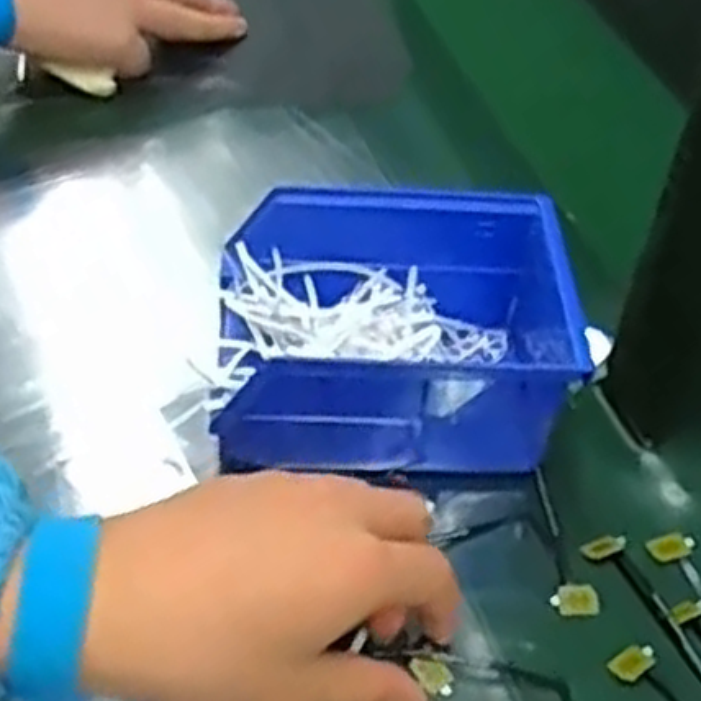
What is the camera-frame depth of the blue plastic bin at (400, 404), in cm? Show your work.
Opposite edges: (221, 284), (577, 286)
Actual size across the line of sight ≈ 14.7 cm
Size in pixels = √((577 − 221)² + (286 − 284)²) = 356 px
Focal length ≈ 1150 px
Distance from the camera = focal length × actual size ÷ size in pixels = 1150 × 14.7 ÷ 356 = 47.5 cm
